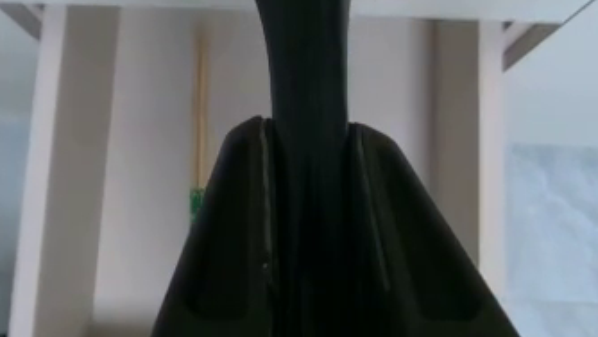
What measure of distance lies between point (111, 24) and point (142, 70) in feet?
0.182

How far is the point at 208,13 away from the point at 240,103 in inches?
4.18

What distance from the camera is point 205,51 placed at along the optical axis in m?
0.611

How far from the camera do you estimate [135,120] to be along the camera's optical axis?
1.934 ft

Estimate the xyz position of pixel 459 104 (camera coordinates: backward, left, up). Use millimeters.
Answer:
(-514, -138, 56)

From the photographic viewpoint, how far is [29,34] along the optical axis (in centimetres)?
48.1

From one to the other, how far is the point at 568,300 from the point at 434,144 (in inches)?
21.28

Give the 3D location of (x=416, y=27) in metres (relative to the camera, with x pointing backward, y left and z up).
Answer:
(-0.640, -0.126, 0.154)

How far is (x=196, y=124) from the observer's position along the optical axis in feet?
1.959

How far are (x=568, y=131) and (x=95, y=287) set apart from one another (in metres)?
0.696

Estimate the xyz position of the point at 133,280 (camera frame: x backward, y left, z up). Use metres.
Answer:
(-0.568, 0.164, -0.110)

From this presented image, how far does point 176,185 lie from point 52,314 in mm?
179

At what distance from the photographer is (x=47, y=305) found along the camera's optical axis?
0.450m

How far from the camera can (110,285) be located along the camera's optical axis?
0.563m

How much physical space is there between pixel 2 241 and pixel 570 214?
3.105 feet

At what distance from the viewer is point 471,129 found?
0.482 metres

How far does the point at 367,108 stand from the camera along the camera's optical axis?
2.009 ft

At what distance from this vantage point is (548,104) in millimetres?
734
